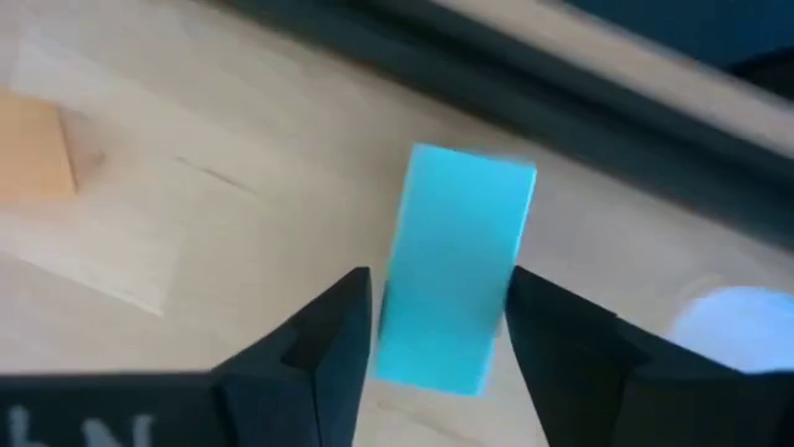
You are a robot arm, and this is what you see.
If a cover slid in from the right edge of the image, would the orange block at [37, 180] be hidden after or before the teal block at [467, 196]?
[A] after
[B] before
Answer:
A
Should I tell a person facing the camera to turn to their right from the orange block at [37, 180] to find the teal block at [467, 196]?
[A] no
[B] yes
Answer:
A
